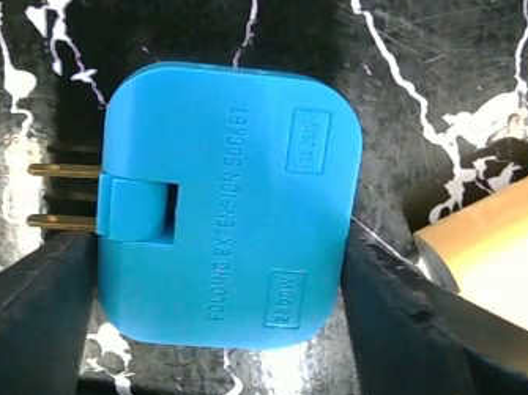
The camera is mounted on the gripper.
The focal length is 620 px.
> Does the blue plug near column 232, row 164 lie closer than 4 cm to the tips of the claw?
yes
